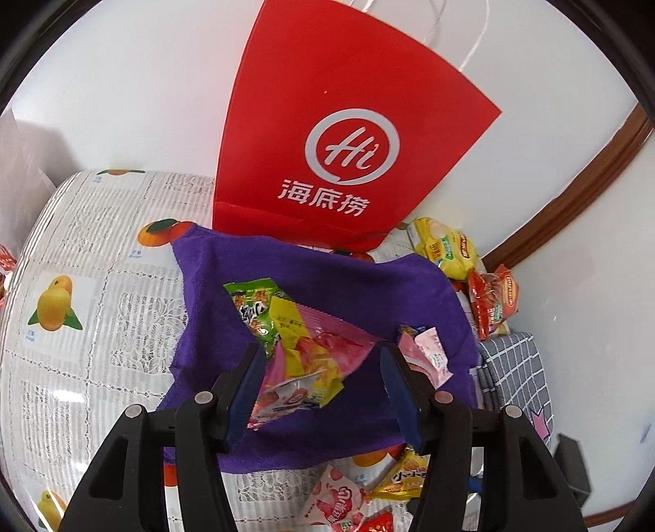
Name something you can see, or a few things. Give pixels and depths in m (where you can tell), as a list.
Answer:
- purple towel (327, 278): 0.290 m
- red paper bag (327, 122): 0.171 m
- grey checked cloth (516, 368): 0.357 m
- tablecloth (102, 254)

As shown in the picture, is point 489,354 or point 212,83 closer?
point 212,83

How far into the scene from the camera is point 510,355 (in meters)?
0.36

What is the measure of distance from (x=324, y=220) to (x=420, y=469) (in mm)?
294

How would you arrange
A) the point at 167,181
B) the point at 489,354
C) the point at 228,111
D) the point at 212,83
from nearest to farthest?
the point at 228,111
the point at 212,83
the point at 167,181
the point at 489,354

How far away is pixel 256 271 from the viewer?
0.25 m

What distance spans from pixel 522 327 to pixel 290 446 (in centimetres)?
67.3

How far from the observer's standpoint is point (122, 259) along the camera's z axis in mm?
213

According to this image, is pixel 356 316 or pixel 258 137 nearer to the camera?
pixel 258 137

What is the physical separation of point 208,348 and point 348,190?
7.86 inches

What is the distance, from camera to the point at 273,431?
193 mm

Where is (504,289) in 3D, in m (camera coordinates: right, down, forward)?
(0.359, 0.011, 0.400)

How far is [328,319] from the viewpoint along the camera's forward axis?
20.2 cm

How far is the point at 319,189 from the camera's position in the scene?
0.24 m

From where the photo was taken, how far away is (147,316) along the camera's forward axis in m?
0.20

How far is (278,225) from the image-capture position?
0.28 meters

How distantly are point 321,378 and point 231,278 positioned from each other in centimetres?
13.2

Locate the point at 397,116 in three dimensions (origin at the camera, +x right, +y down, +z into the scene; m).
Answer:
(0.061, -0.138, 0.166)
